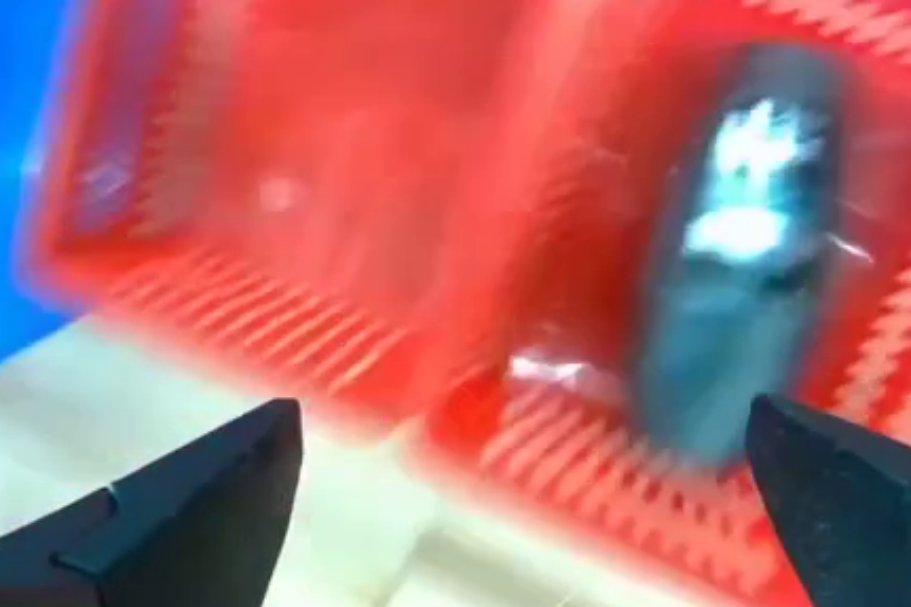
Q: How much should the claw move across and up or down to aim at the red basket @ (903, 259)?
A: For a straight-on approach to the red basket @ (903, 259), shift the end effector 105 millimeters right and 7 millimeters up.
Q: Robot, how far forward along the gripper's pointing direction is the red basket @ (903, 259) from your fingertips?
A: The axial distance from the jaws to the red basket @ (903, 259) is 85 millimeters.
